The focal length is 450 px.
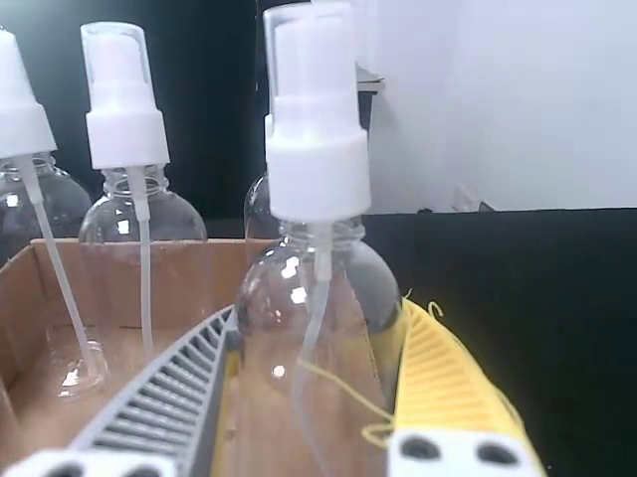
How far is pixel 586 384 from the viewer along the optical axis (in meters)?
0.232

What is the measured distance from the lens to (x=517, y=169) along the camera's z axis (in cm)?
113.2

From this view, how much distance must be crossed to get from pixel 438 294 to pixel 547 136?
88.6 cm

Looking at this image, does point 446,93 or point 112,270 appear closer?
point 112,270

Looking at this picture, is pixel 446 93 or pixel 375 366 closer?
pixel 375 366

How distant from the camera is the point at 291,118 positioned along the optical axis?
9.4cm

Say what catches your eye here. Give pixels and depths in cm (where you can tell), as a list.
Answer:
- white wall (517,99): 111.5 cm
- clear bottle (310,328)

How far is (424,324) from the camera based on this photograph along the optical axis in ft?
0.367

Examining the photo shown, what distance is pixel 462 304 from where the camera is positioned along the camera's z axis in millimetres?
293

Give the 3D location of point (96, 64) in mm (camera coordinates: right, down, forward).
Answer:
(-65, -52, 140)

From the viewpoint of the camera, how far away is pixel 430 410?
9.3 cm

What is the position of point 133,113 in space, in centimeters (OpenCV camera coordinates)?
(-5.5, -3.8, 14.4)

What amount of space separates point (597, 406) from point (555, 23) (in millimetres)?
1003

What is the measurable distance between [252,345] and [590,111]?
100.7cm

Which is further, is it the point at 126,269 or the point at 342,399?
the point at 126,269

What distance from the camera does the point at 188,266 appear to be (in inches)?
6.59

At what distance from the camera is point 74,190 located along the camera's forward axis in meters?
0.183

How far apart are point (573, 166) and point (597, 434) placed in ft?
2.922
